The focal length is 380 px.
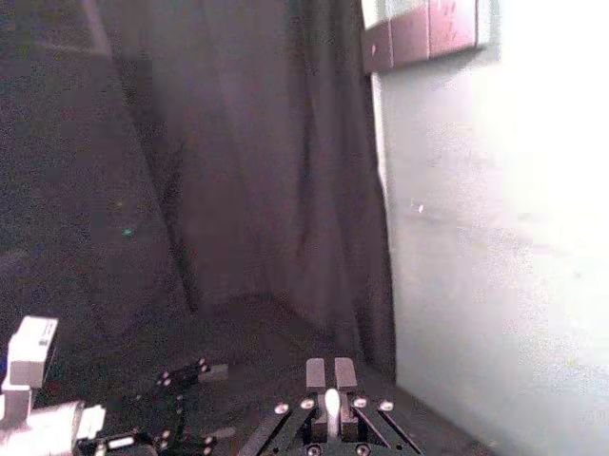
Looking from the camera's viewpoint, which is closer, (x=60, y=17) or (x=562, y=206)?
(x=562, y=206)

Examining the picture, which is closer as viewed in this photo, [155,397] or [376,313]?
[155,397]

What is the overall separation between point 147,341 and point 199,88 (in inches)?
20.65

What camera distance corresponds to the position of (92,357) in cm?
73.4

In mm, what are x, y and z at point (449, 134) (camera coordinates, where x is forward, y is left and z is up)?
(707, -276, 179)

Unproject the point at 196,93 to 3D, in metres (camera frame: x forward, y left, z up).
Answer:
(0.754, 0.217, 0.273)

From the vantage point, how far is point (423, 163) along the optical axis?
775 millimetres

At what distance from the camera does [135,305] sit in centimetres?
78.7

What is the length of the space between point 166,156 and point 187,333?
36.7 cm

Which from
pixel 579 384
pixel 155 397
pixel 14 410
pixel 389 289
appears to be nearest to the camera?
pixel 14 410

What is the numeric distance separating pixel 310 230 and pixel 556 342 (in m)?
0.524

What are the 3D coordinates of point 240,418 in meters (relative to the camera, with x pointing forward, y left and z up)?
(0.528, 0.090, -0.270)

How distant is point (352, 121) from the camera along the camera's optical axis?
82.1 cm

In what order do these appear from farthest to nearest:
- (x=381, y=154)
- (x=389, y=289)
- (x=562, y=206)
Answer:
(x=389, y=289), (x=381, y=154), (x=562, y=206)

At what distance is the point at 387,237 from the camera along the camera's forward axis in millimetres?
878

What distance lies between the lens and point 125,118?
704 millimetres

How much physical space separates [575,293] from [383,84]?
538 millimetres

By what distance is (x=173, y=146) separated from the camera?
2.492ft

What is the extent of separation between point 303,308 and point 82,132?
2.002 ft

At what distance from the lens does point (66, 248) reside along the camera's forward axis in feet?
2.310

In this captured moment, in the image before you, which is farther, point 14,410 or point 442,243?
point 442,243

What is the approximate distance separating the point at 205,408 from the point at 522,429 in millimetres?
618

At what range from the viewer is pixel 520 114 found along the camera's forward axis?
59.1 centimetres
